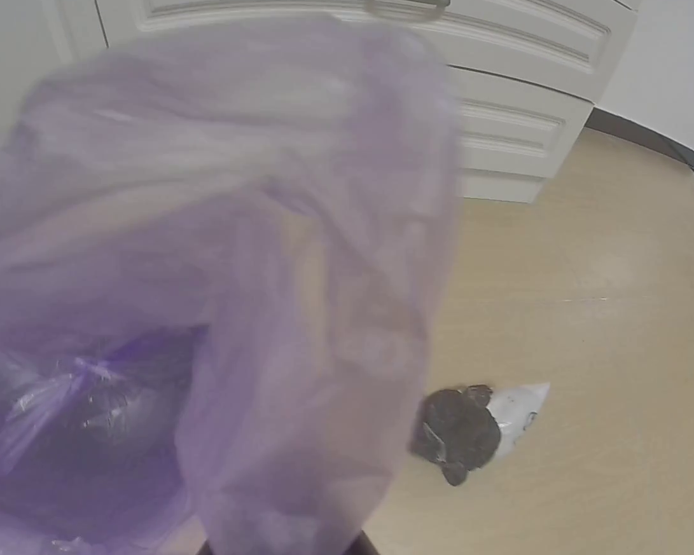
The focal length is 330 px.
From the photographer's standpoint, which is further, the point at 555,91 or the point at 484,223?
the point at 484,223

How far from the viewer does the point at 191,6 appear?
1.038 ft

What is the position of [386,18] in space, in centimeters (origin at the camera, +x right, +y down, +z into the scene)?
(6.6, -34.1, 38.1)

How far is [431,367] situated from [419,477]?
0.14m

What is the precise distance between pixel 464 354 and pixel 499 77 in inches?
16.71

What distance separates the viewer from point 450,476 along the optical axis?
0.35m

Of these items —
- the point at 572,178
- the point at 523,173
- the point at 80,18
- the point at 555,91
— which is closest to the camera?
the point at 80,18

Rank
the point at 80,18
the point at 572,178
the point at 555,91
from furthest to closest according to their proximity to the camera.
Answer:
the point at 572,178
the point at 555,91
the point at 80,18

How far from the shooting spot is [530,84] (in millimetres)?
478

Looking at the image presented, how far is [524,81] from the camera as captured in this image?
0.47 m

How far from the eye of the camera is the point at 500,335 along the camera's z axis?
0.49m

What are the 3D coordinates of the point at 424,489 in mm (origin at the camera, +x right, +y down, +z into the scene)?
(99, 243, 345)

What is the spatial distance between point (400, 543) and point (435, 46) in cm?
62.6

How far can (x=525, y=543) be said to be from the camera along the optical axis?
0.32m

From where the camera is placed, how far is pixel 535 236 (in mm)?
657

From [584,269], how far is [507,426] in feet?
1.51

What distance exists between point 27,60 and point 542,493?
3.040ft

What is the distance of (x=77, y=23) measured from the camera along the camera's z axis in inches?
10.95

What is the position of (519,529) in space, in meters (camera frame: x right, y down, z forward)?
(0.227, 0.300, 0.327)

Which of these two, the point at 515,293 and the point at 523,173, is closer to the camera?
the point at 515,293

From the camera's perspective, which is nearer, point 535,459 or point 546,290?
point 535,459

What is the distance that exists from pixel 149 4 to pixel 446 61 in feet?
1.35

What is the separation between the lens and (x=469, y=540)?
1.030 ft
